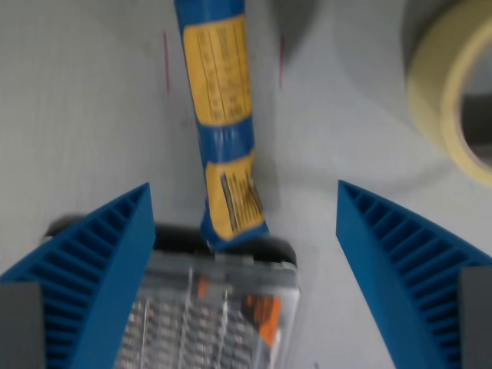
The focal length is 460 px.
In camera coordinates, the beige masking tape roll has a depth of 9 inches.
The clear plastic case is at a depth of 12 inches.
